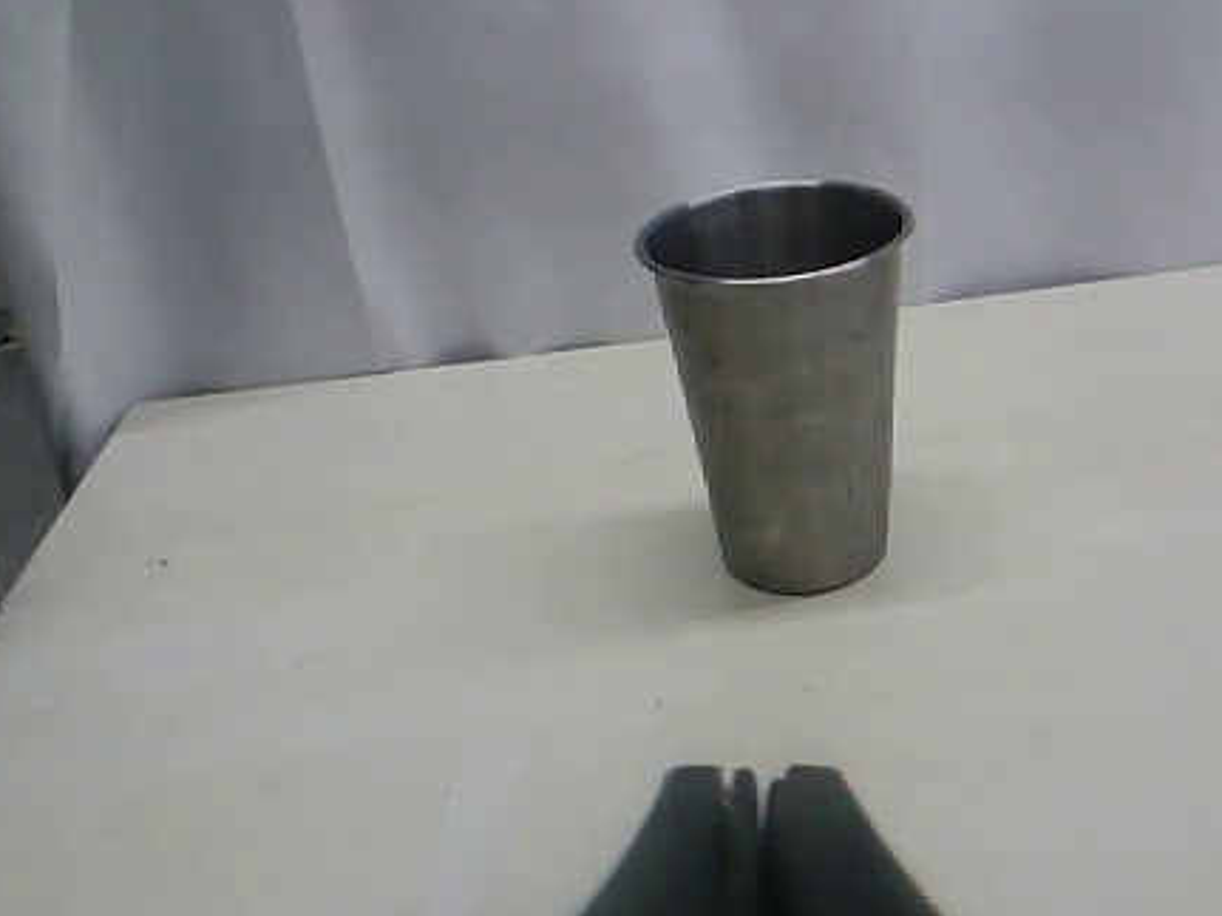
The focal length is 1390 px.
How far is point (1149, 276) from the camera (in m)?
0.698
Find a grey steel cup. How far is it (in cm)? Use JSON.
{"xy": [764, 384], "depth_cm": 43.4}
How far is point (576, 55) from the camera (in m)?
0.610
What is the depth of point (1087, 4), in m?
0.628
